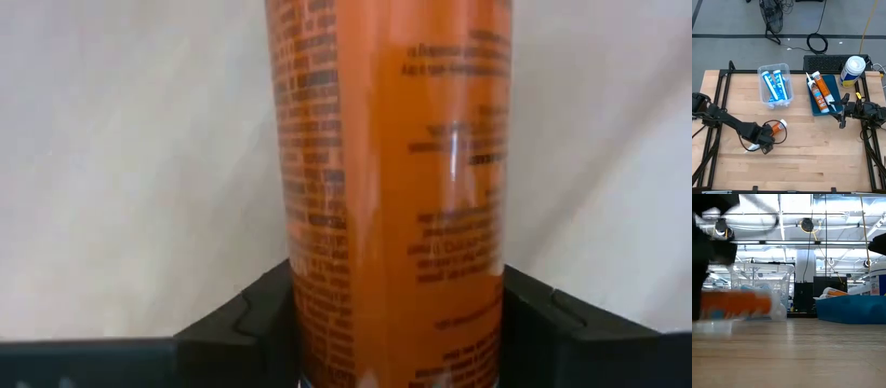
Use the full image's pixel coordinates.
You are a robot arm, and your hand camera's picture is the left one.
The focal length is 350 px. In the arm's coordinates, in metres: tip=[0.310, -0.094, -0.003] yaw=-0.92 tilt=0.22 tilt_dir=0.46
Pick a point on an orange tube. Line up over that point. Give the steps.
Orange tube: at (394, 194)
Where the gripper would land: (381, 258)
Error right in the picture ≈ -0.004 m
Error up in the picture ≈ 0.026 m
Picture right, in the arm's axes = (cos(yaw), sin(yaw)) = (cos(-0.92), sin(-0.92)) = (0.606, -0.796)
Picture up, in the arm's axes = (-sin(yaw), cos(yaw)) = (0.796, 0.606)
Move = error right × picture right + error up × picture up = -0.004 × (0.606, -0.796) + 0.026 × (0.796, 0.606) = (0.018, 0.019) m
Target = tip + move = (0.310, -0.094) + (0.018, 0.019) = (0.328, -0.075) m
Distance to move = √(0.018² + 0.019²) = 0.026 m
Already lined up (within 0.02 m)? 0.026 ≥ 0.02, so no
